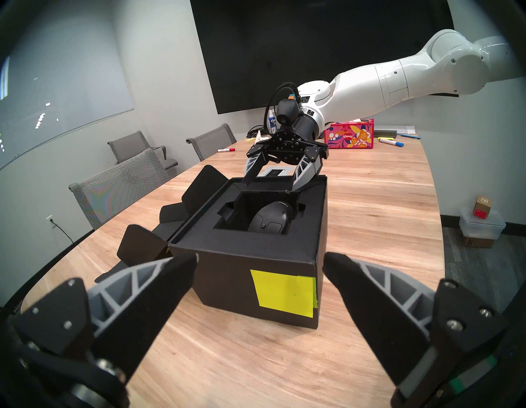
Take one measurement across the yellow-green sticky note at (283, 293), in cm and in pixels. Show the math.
True size ≈ 7.9 cm
Edge pixels: (255, 290), (316, 298)
Size in the image = √((316 - 255)² + (298 - 290)²) = 62 px
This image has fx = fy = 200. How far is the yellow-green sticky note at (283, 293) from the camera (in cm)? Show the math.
Depth = focal length · true size / size in the image = 200 · 7.9 / 62 = 25.5 cm
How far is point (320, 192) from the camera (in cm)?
33.9
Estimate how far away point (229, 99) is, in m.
1.51
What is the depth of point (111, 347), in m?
0.05
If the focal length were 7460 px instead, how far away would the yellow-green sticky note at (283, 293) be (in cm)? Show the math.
Depth = focal length · true size / size in the image = 7460 · 7.9 / 62 = 950.5 cm
